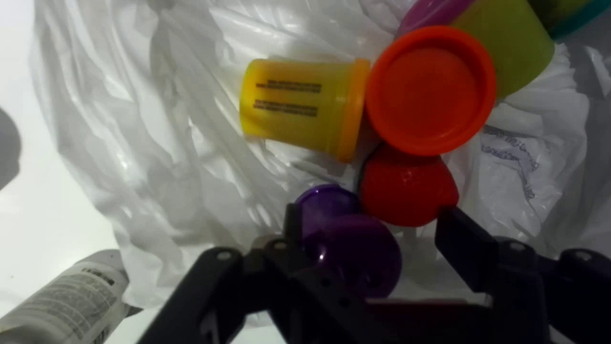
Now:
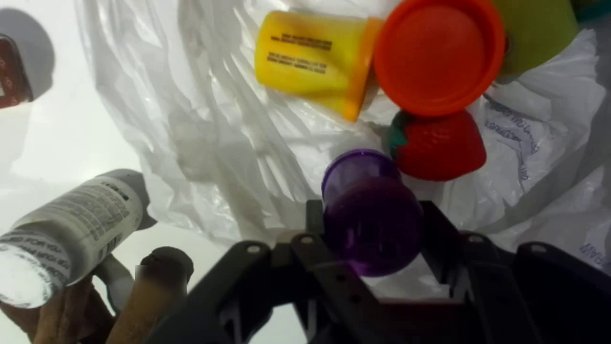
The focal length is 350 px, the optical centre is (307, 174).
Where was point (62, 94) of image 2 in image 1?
[30, 178]
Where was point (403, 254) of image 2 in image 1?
moved
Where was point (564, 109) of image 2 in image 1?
[555, 122]
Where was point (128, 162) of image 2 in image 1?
[108, 241]
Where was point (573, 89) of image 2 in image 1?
[558, 101]
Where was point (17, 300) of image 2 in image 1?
out of view
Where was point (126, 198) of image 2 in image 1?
[111, 282]
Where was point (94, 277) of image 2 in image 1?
out of view
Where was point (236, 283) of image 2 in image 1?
on the gripper
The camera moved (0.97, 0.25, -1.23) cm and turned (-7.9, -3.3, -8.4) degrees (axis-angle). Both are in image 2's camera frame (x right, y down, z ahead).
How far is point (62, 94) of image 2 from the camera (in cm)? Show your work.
Same point in image 1: (30, 178)
Lens distortion: small
With the camera's turn undone = (30, 178) rotated by (7.9, 3.3, 8.4) degrees = (63, 92)
Shift in y = 92 - 94 = -2 px, too small to triangulate
Depth ≈ 22.5 cm
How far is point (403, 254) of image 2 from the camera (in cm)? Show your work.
Same point in image 1: it moved, so can't triangulate
Depth ≈ 14.0 cm
